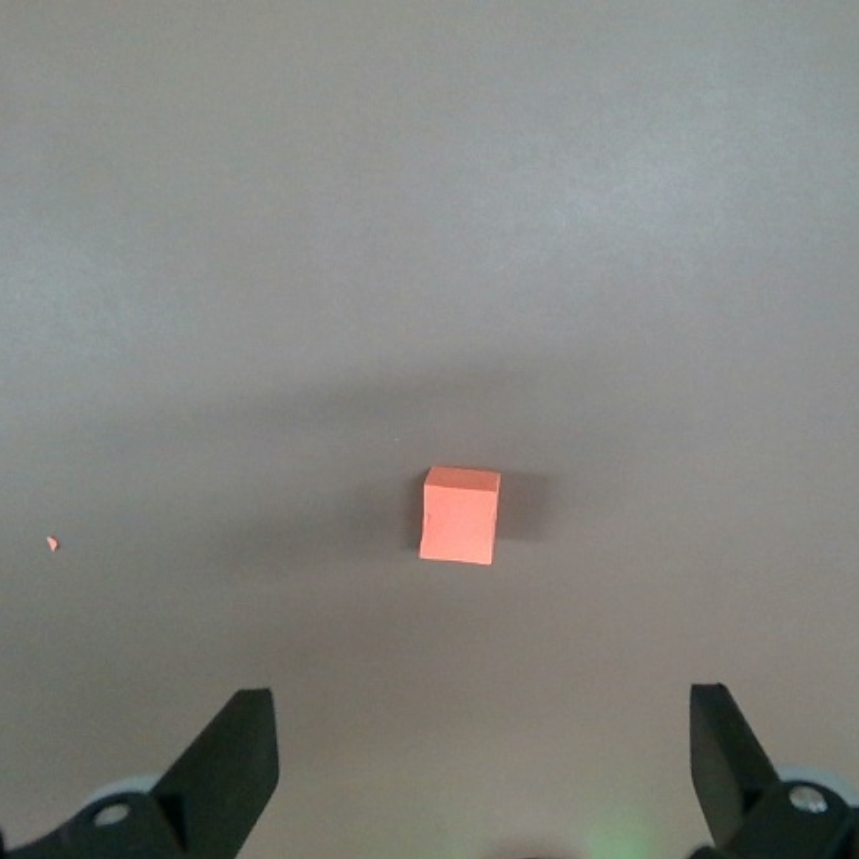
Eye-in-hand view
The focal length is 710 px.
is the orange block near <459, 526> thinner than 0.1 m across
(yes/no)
yes
